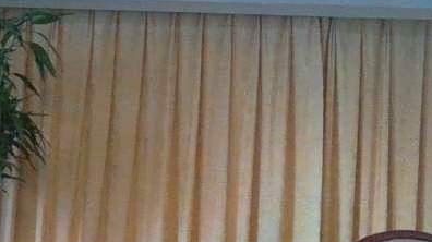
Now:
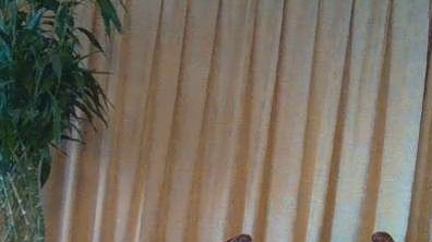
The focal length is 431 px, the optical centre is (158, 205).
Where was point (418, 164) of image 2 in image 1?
[324, 186]
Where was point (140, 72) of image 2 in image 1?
[74, 112]
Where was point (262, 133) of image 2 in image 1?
[189, 165]
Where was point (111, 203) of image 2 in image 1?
[52, 236]
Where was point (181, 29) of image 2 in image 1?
[111, 73]
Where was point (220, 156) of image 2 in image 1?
[153, 187]
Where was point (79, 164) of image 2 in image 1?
[18, 200]
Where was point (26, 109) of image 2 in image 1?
out of view
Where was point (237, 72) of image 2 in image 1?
[164, 110]
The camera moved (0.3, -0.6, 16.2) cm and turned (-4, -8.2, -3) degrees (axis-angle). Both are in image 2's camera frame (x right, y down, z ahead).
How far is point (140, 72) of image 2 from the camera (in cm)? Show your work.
In image 1: (74, 112)
Lens distortion: small
Corrected for the turn = (74, 112) rotated by (4, 8.2, 3) degrees = (142, 79)
Shift in y = 79 − 72 = 7 px, too small to triangulate
Depth by eye ≈ 247.1 cm
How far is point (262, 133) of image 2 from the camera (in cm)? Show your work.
In image 1: (189, 165)
Lens distortion: small
Corrected for the turn = (189, 165) rotated by (4, 8.2, 3) degrees = (256, 137)
Shift in x = 256 − 262 = -6 px, too small to triangulate
Depth by eye ≈ 233.5 cm
